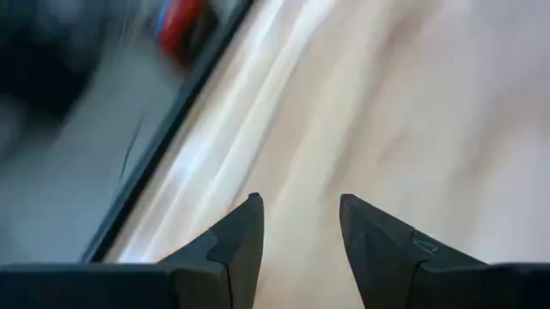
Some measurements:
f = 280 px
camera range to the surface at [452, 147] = 9.6 inches.
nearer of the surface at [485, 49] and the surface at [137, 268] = The surface at [137, 268].
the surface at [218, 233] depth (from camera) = 2.9 inches.
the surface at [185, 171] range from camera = 13.5 inches.
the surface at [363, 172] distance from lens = 10.4 inches.
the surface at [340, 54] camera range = 12.8 inches.
